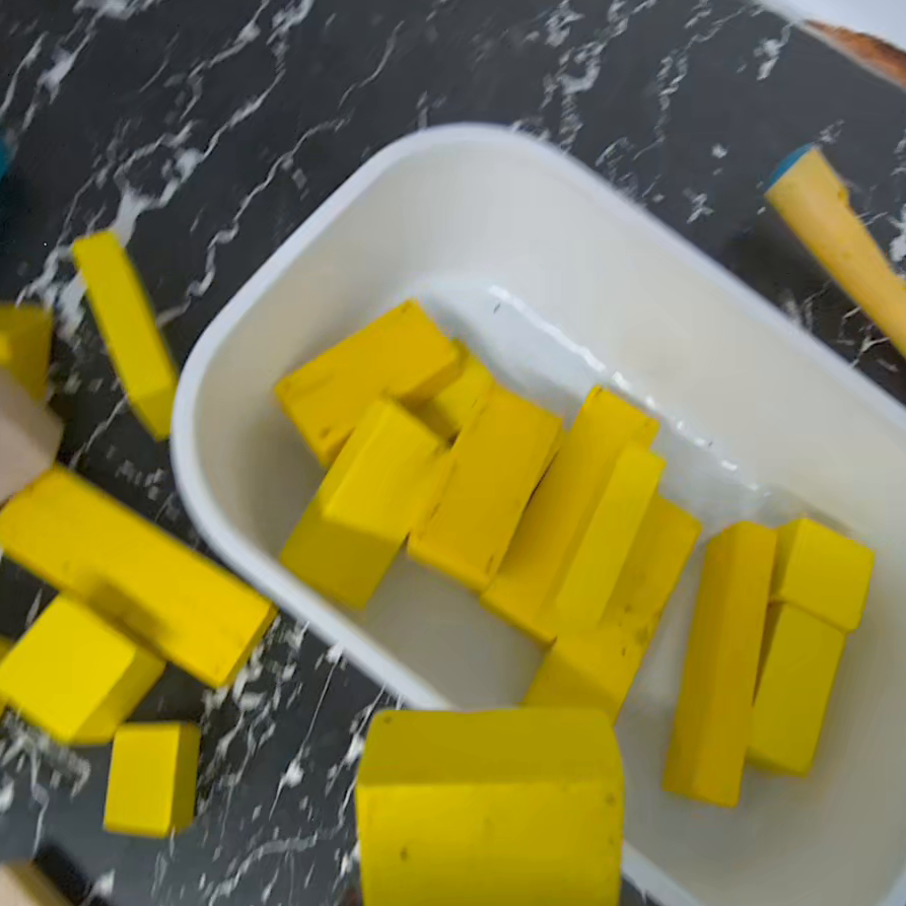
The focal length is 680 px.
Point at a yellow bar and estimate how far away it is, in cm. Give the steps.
Location: (735, 584)
Edge pixels: (698, 799), (750, 521)
Span in the image = sqrt((750 - 698)^2 + (799 - 521)^2) = 283 px
Real span: about 9.0 cm
Depth = focal length * real span / span in the image = 680 * 9.0 / 283 = 21.6 cm
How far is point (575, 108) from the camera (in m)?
0.316
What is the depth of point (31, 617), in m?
0.228
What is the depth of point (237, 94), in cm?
28.9
